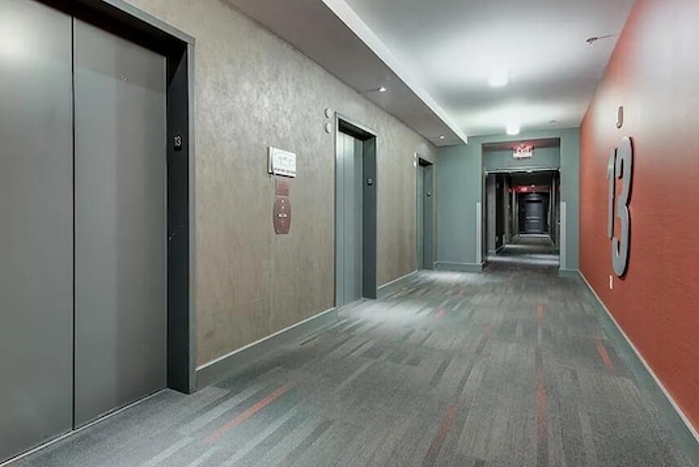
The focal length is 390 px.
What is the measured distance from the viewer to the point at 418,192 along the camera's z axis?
8392mm

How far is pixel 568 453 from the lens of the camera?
212cm

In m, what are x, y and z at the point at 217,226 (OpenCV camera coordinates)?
(-1.03, -0.06, 3.03)

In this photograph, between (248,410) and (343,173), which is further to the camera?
(343,173)

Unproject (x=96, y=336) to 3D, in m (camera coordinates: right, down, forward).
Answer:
(-1.55, 0.63, 2.41)

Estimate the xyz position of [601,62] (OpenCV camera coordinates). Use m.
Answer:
(3.11, -2.12, 4.64)

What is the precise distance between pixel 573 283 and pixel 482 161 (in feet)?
11.9

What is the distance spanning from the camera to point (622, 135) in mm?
3801

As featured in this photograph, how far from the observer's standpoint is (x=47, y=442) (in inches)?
85.5

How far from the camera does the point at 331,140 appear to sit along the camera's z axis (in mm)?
4701

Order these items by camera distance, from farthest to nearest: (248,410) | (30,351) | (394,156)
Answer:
(394,156)
(248,410)
(30,351)

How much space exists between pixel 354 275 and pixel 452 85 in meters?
3.19

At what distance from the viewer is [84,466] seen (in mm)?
1998

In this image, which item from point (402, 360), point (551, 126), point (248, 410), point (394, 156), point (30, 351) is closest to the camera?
point (30, 351)

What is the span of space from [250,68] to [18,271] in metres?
2.25

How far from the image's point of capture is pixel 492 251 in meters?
13.0

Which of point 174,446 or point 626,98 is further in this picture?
point 626,98

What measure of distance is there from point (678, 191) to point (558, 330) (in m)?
2.54

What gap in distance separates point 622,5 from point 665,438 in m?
3.47

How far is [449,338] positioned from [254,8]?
3.60 m

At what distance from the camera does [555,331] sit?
14.1ft

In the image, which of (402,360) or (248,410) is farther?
(402,360)

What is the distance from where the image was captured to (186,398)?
2.74m
